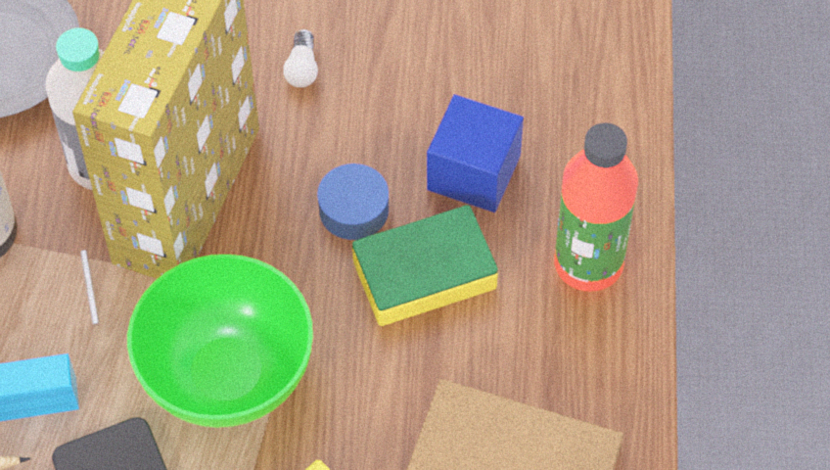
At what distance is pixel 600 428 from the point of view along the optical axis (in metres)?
1.50

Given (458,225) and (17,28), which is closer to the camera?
(458,225)

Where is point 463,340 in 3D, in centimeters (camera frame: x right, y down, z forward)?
(3.7, 8.0, 156.2)

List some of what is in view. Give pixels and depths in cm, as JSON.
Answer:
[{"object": "bottle", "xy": [596, 211], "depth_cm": 148.0}]

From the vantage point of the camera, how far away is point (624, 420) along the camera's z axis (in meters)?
1.53

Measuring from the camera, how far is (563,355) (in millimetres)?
1555

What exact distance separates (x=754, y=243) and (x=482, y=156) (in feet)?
3.03

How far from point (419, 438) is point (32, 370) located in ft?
0.94

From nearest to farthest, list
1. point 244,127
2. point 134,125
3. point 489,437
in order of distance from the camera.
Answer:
1. point 134,125
2. point 489,437
3. point 244,127

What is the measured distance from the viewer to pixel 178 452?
1.51 metres

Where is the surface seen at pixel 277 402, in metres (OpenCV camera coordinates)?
(-0.099, 0.120, 1.478)

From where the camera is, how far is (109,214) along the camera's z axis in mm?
1522

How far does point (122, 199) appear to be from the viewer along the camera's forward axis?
58.77 inches

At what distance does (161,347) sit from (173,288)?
45 mm

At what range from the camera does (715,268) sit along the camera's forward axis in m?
2.41

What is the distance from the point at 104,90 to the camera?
55.80 inches

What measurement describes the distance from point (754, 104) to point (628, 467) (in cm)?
110.3

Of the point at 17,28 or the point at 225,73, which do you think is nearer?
the point at 225,73
